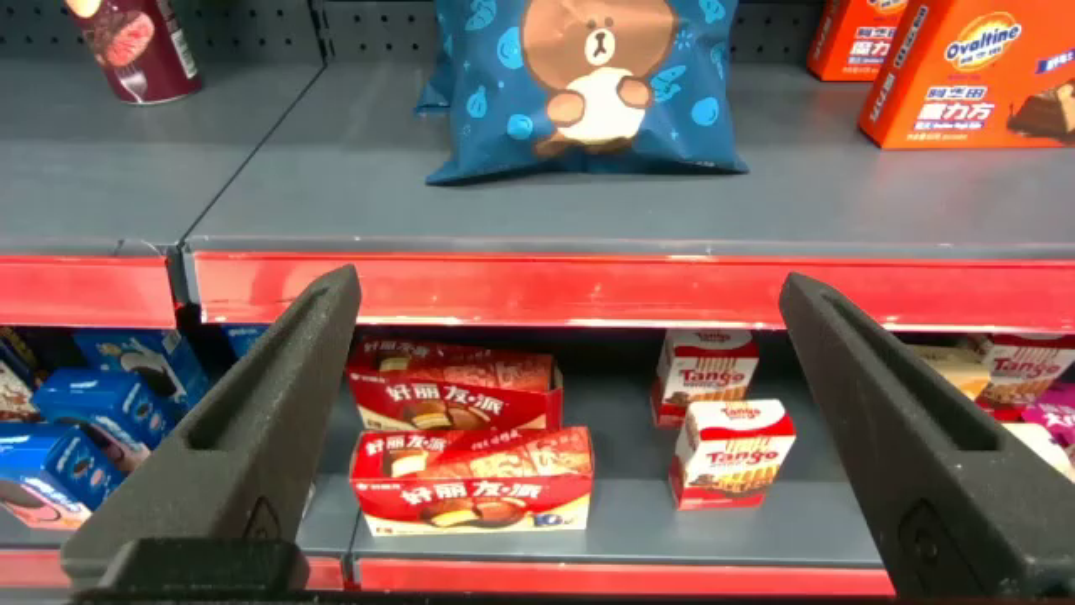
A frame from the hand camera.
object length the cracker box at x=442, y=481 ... 23.5 centimetres
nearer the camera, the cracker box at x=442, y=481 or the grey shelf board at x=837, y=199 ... The grey shelf board
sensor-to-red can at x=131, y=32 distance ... 41.2 centimetres
